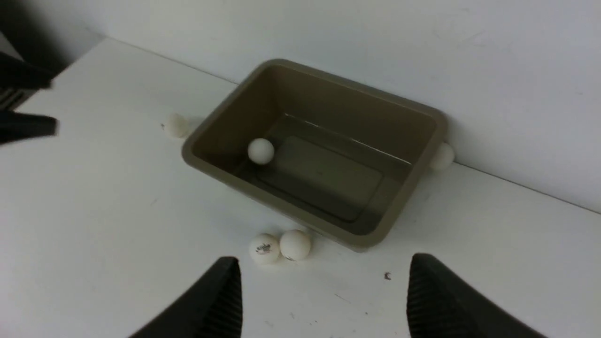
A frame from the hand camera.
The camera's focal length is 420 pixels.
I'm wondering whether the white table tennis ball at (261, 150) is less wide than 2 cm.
no
